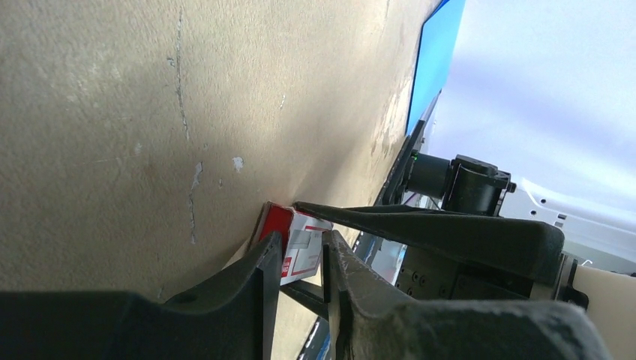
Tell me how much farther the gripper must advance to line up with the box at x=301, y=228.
It's 11mm.
